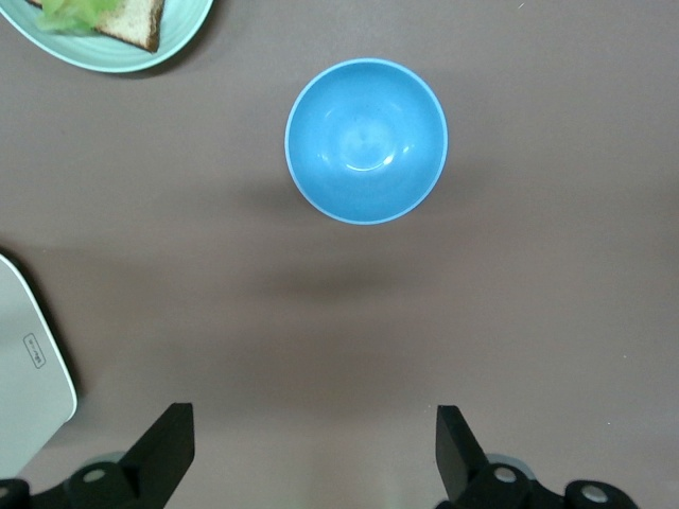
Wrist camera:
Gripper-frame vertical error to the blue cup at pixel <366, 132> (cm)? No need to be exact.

16 cm up

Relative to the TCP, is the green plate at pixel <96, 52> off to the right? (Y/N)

N

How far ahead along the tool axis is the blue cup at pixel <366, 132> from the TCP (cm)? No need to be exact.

22 cm

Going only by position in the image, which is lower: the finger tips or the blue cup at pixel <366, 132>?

the finger tips

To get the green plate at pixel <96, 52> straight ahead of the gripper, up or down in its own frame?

up

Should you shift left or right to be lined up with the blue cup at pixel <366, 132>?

right

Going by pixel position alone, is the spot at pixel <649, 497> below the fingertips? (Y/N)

Y

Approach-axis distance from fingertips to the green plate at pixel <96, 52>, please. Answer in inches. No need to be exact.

8 in

